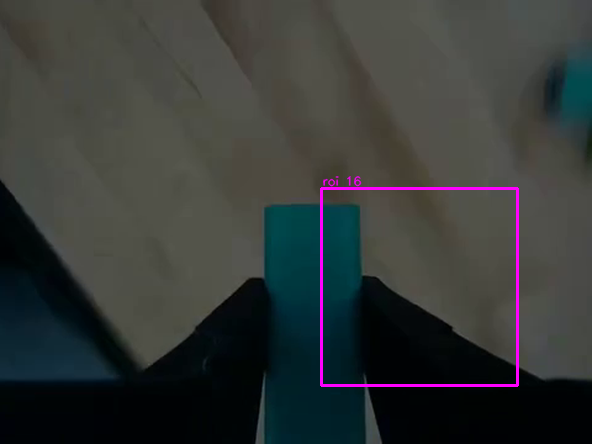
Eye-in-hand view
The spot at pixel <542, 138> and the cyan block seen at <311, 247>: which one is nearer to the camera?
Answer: cyan block seen at <311, 247>
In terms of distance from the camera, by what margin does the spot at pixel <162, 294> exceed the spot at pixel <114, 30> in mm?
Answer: 33
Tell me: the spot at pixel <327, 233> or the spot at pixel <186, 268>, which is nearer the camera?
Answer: spot at pixel <327, 233>
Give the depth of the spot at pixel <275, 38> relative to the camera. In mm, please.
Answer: 193
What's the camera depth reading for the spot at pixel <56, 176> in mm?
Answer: 215
